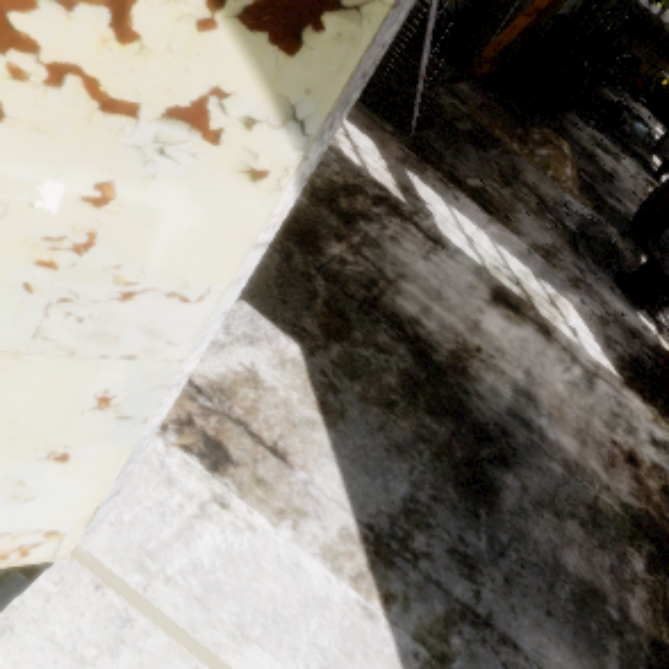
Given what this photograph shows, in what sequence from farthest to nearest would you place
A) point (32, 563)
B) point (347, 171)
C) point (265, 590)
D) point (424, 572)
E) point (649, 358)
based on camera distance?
point (649, 358)
point (347, 171)
point (424, 572)
point (265, 590)
point (32, 563)

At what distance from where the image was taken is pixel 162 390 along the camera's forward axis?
3.24 metres

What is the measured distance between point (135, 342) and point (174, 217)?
0.62m

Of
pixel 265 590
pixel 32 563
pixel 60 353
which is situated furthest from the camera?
pixel 265 590

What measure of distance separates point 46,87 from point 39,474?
1.85 meters

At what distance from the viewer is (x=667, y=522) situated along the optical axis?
7818 millimetres

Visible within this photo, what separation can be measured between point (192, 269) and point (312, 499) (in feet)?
9.36

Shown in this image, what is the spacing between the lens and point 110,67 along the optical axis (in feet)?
6.98

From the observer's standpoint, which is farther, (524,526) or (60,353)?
(524,526)

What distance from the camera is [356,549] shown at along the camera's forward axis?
200 inches

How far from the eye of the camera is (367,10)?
2.31 m

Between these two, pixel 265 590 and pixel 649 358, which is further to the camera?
pixel 649 358

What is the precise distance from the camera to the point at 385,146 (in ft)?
39.6

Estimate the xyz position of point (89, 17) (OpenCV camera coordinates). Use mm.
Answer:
(-621, -812, 2013)

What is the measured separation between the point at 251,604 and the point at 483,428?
357cm

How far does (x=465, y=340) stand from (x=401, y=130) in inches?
238

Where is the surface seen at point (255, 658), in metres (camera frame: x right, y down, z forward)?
(-0.43, 1.85, 4.07)

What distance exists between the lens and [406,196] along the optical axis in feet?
35.7

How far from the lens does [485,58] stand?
65.7ft

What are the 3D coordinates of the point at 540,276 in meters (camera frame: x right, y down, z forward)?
(3.37, -0.91, 11.61)

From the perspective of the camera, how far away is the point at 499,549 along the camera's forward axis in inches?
232

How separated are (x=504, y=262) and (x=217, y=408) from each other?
688cm

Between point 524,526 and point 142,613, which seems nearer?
point 142,613
